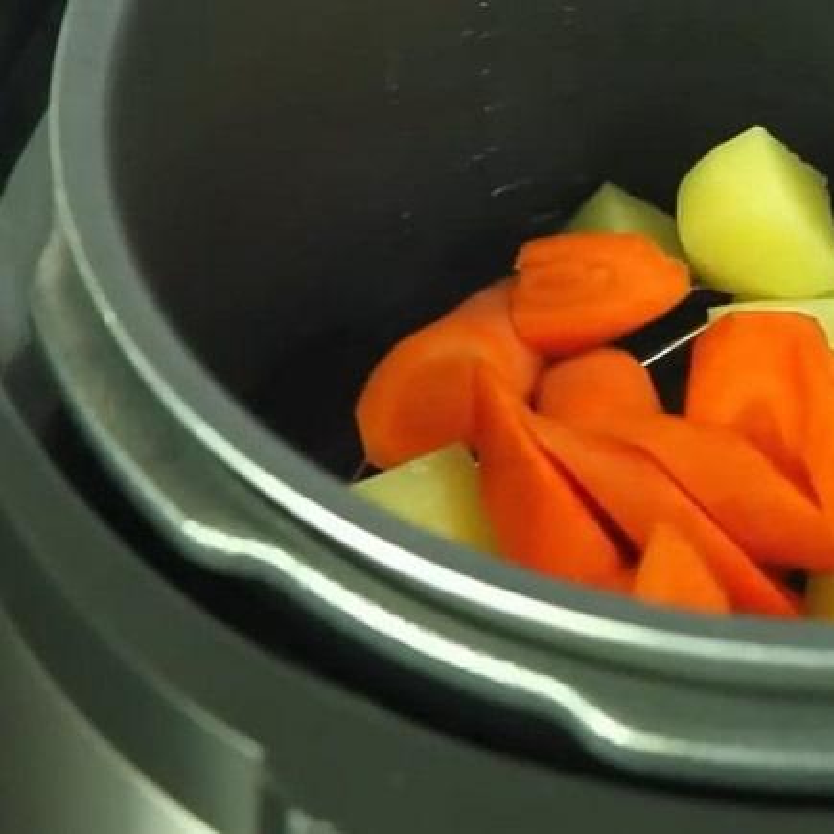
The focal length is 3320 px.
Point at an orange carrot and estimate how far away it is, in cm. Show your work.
Pixel: (656, 507)
Opposite edges: (533, 417), (796, 614)
Size in pixels = sqrt((796 - 533)**2 + (614 - 417)**2) = 329 px
Actual size ~ 6.5 cm
Depth = focal length * actual size / size in pixels = 3320 * 6.5 / 329 = 65.6 cm
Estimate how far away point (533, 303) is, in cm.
72.9
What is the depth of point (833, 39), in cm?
75.2
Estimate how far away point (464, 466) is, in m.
0.674
